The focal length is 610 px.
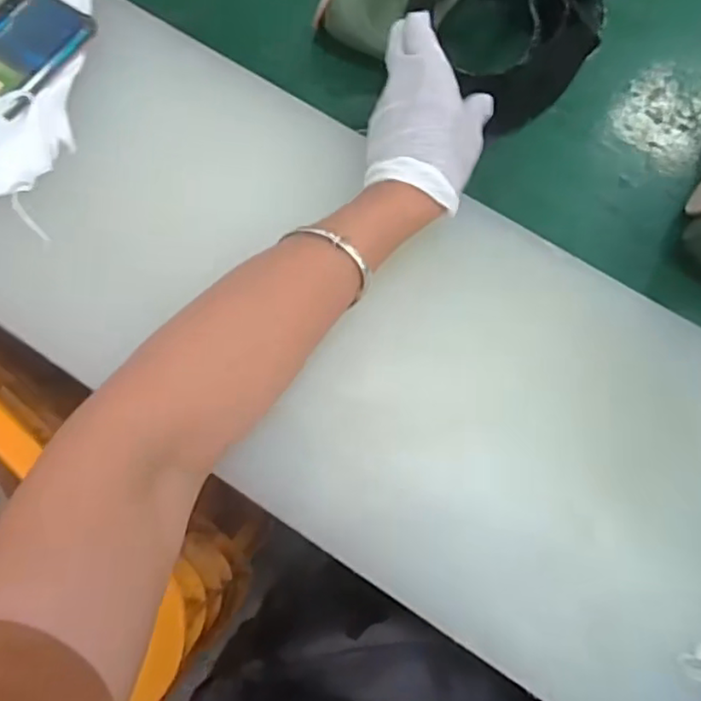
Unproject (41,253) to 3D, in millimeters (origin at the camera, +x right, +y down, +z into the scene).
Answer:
(-201, -64, 391)

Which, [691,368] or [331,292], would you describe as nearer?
[331,292]

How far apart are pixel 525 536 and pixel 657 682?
97 mm

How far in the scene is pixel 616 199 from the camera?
1.580ft

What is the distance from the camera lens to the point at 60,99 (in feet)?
1.333

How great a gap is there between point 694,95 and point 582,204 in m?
0.156

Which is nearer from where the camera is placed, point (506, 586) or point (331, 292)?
point (331, 292)

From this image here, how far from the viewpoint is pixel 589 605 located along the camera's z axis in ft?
1.199

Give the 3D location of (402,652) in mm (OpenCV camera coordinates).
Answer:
(37, 215, 467)

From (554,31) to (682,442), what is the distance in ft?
1.063

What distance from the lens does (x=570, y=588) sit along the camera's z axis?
36.7 cm

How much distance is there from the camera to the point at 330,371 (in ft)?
1.242

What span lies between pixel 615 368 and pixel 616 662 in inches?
6.41

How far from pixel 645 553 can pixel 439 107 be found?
0.289 m

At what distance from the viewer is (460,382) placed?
386 mm

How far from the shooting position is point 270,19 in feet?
1.645

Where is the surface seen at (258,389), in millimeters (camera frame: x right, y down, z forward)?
(-44, 18, 298)

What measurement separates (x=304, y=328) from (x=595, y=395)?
19.3 centimetres

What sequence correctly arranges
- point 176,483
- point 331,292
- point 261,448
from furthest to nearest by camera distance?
point 261,448 > point 331,292 > point 176,483

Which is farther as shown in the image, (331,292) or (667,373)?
(667,373)

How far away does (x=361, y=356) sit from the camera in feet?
1.254

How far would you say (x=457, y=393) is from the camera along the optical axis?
38.5cm

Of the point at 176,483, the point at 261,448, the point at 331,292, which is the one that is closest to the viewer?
the point at 176,483
